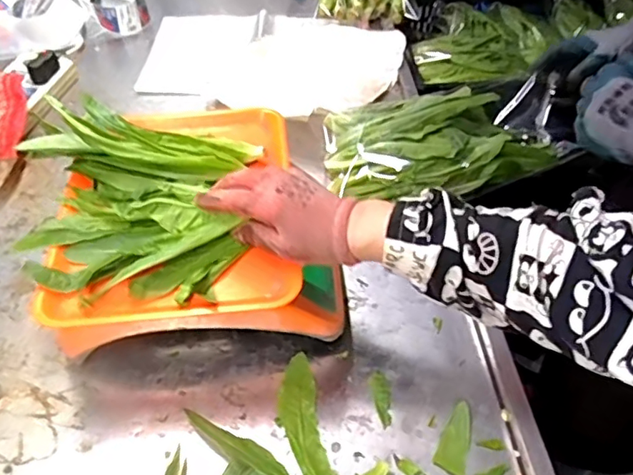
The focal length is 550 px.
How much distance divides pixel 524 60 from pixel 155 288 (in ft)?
2.673

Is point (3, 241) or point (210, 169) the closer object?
point (210, 169)

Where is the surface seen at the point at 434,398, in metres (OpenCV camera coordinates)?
(0.119, 0.162, 0.555)

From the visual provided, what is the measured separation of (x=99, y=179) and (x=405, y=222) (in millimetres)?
322

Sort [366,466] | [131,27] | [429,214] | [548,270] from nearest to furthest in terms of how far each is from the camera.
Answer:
[548,270] < [429,214] < [366,466] < [131,27]

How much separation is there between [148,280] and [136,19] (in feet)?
2.271

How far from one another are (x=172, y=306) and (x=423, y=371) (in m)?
0.268

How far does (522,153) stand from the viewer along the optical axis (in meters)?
0.681

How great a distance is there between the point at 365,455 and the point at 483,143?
38.8cm

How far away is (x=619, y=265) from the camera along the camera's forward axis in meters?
0.353

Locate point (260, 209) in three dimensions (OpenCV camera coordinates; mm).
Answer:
(-49, -25, 481)

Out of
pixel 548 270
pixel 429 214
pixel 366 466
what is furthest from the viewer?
pixel 366 466

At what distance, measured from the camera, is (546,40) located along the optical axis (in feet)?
3.501

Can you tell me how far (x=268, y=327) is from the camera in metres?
0.550

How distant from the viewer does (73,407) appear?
54.1 cm

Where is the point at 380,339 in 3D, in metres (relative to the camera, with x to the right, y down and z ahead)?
(0.070, 0.111, 0.599)

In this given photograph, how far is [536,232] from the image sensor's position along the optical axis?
406 mm

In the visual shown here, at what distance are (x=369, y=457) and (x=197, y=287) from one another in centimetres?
22.2

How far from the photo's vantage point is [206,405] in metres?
0.548

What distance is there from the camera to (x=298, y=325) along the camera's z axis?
55.1cm

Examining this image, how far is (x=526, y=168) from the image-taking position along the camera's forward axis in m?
0.688

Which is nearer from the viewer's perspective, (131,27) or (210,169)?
(210,169)
